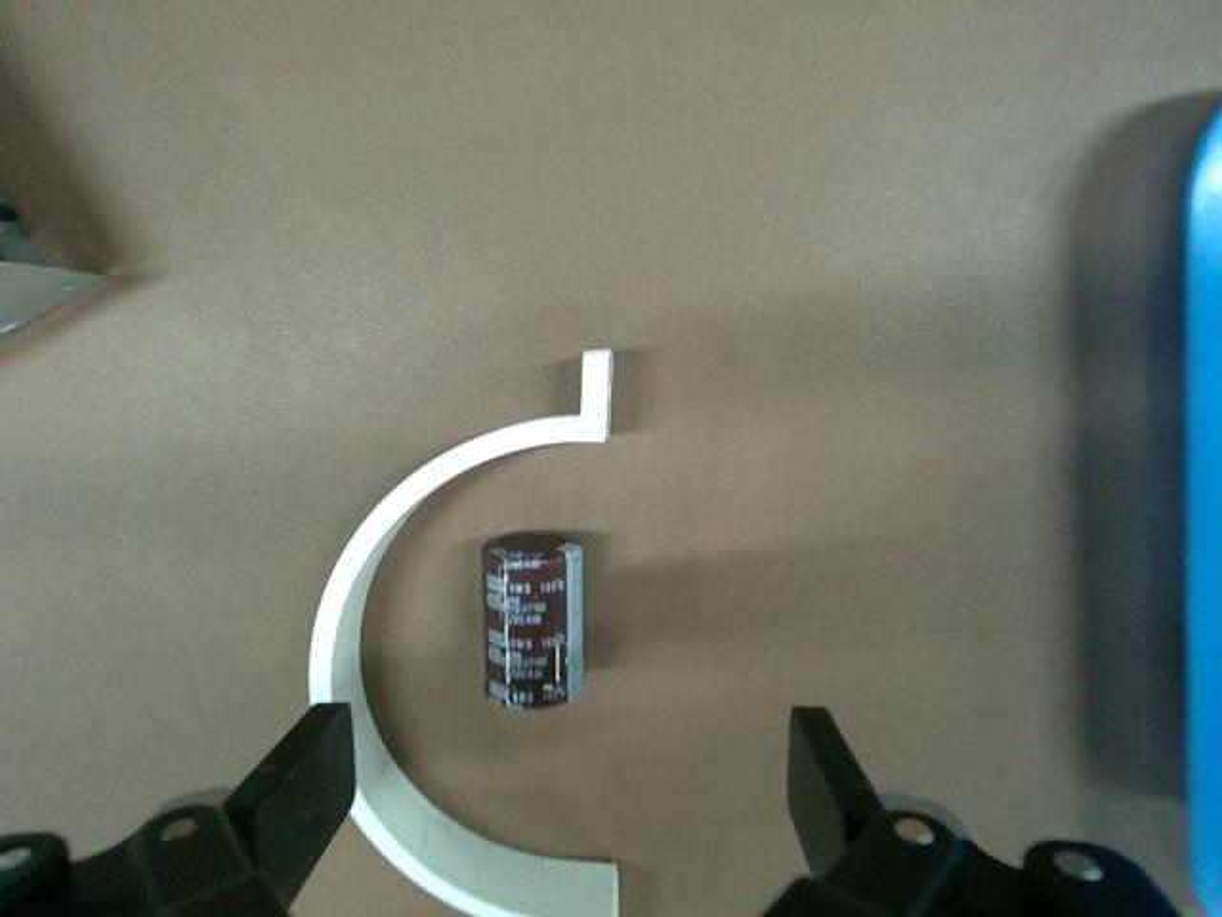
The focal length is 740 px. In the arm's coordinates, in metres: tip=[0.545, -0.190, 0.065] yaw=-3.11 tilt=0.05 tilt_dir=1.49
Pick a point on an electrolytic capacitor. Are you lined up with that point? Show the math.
Electrolytic capacitor: at (531, 623)
Where the gripper would land: (582, 656)
Gap right in the picture ≈ -0.014 m
Gap up in the picture ≈ 0.012 m
Picture right, in the arm's axes = (cos(yaw), sin(yaw)) = (cos(-3.11), sin(-3.11)) = (-1.000, -0.032)
Picture up, in the arm's axes = (-sin(yaw), cos(yaw)) = (0.032, -1.000)
Move = gap right * picture right + gap up * picture up = -0.014 * (-1.000, -0.032) + 0.012 * (0.032, -1.000) = (0.014, -0.012) m
New position = tip + move = (0.545, -0.190) + (0.014, -0.012) = (0.559, -0.202) m
Length of the move = sqrt(0.014^2 + (-0.012)^2) = 0.018 m
Lined up (within 0.02 m)? 0.018 < 0.02, so yes
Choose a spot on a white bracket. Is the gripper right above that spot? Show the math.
White bracket: at (359, 568)
Where the gripper would land: (582, 656)
Gap right in the picture ≈ -0.063 m
Gap up in the picture ≈ 0.028 m
Picture right, in the arm's axes = (cos(yaw), sin(yaw)) = (cos(-3.11), sin(-3.11)) = (-1.000, -0.032)
Picture up, in the arm's axes = (-sin(yaw), cos(yaw)) = (0.032, -1.000)
Move = gap right * picture right + gap up * picture up = -0.063 * (-1.000, -0.032) + 0.028 * (0.032, -1.000) = (0.064, -0.026) m
New position = tip + move = (0.545, -0.190) + (0.064, -0.026) = (0.609, -0.216) m
Length of the move = sqrt(0.064^2 + (-0.026)^2) = 0.069 m
Lined up (within 0.02 m)? 0.069 >= 0.02, so no
